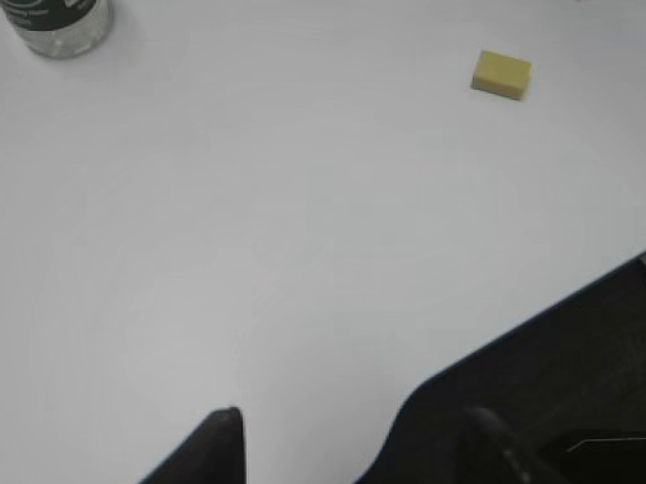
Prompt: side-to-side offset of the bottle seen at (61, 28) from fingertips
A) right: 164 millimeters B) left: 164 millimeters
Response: B

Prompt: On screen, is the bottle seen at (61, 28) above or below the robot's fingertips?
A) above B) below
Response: A

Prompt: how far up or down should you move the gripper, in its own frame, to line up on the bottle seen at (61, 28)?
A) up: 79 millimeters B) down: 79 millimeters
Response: A

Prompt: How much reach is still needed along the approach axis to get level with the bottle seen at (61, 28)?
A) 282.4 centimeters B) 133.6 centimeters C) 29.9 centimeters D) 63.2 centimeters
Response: C

